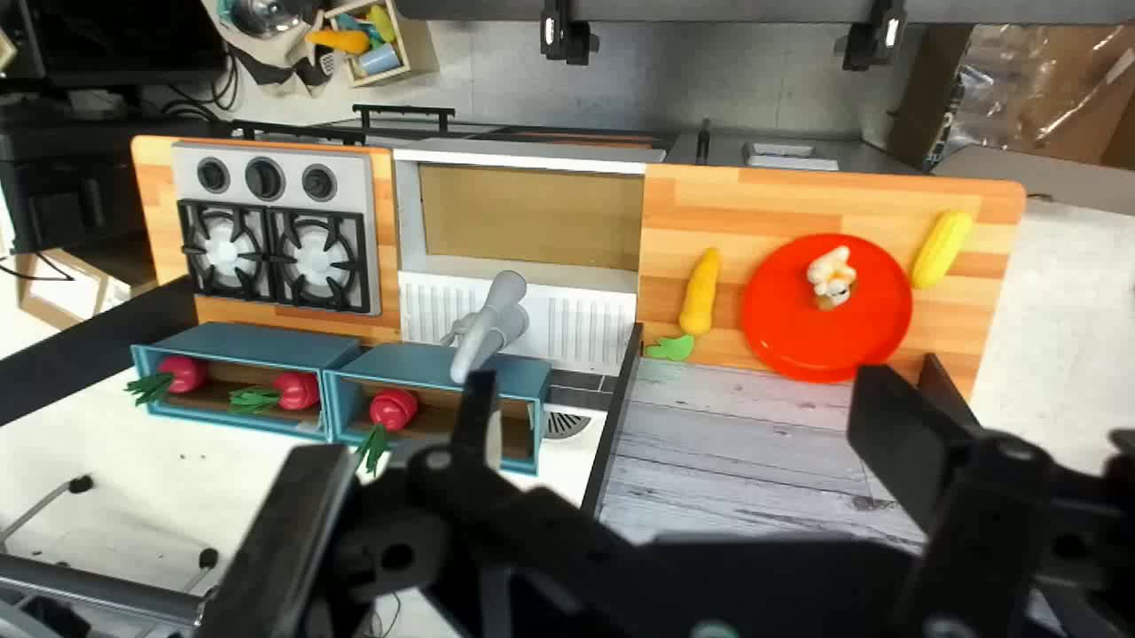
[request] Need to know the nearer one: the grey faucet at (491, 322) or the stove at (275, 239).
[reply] Going with the grey faucet.
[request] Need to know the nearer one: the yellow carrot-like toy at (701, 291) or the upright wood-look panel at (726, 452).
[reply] Going with the upright wood-look panel.
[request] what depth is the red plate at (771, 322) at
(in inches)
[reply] Depth: 31.0in.
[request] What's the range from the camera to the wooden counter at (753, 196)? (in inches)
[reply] I'd estimate 29.4in.
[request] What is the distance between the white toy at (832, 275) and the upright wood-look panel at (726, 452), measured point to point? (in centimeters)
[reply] approx 23.9cm
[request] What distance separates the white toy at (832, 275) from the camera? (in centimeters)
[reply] It's roughly 73.0cm from the lens.
